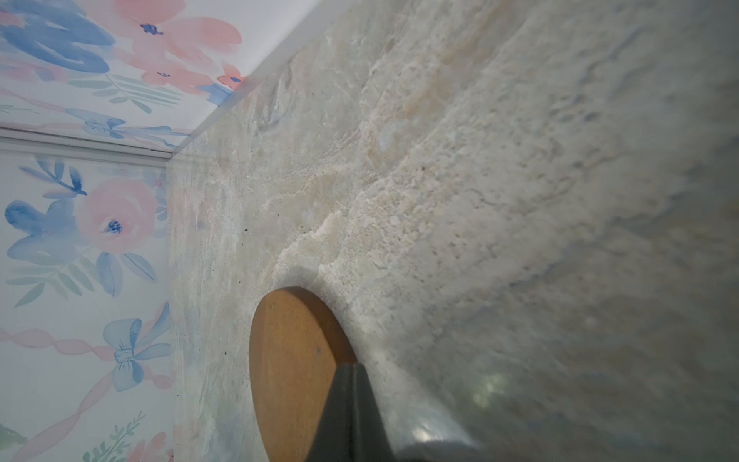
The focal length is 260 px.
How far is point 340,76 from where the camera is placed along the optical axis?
0.120 m

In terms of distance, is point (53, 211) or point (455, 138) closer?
point (455, 138)

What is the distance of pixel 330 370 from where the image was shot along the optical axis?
11.3cm

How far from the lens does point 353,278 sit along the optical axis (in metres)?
0.117

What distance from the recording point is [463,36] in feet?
0.256

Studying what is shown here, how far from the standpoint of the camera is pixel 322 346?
0.117 metres

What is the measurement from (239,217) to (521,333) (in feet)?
0.689

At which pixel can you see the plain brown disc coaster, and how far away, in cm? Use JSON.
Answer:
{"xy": [291, 360], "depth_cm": 13.6}

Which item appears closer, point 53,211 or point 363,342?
point 363,342

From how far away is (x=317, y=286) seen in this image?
13.9 centimetres

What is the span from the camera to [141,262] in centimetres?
56.4

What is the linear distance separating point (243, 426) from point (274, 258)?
0.158m

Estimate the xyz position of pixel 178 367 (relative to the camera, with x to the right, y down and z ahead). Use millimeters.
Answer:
(-307, 231, 466)

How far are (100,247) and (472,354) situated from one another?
0.694 metres

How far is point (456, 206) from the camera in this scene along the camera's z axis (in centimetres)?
8.1

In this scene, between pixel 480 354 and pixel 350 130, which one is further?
pixel 350 130

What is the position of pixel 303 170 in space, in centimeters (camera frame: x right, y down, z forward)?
(-2.6, -3.2, 14.6)

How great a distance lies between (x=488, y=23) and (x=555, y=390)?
9.3 cm
